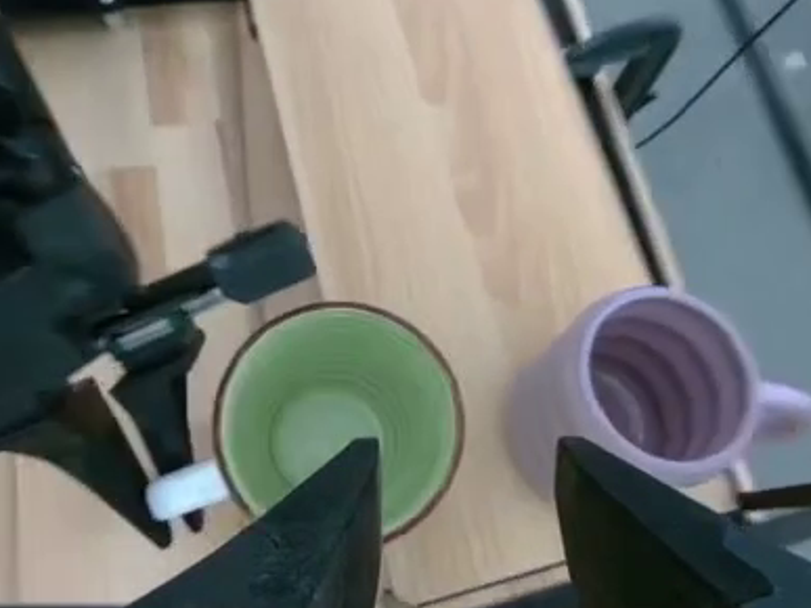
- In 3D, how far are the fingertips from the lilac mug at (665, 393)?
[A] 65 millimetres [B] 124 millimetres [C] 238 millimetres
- C
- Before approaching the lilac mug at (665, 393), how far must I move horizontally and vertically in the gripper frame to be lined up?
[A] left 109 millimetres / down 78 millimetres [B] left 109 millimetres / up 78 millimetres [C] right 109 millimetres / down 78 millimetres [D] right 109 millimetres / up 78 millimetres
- C
